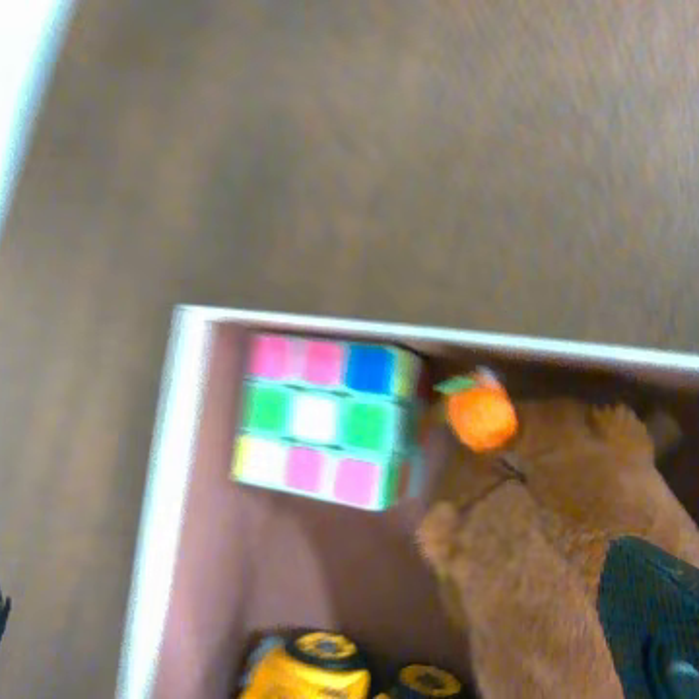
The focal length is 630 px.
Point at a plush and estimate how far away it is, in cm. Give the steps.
Location: (534, 501)
Edges: (446, 602), (677, 501)
Size in pixels = sqrt((677 - 446)**2 + (602 - 501)**2) = 252 px
True size ~ 6.9 cm
Distance = focal length * true size / size in pixels = 630 * 6.9 / 252 = 17.2 cm
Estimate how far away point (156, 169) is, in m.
0.340
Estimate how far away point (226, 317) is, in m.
0.208
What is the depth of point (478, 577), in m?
0.174
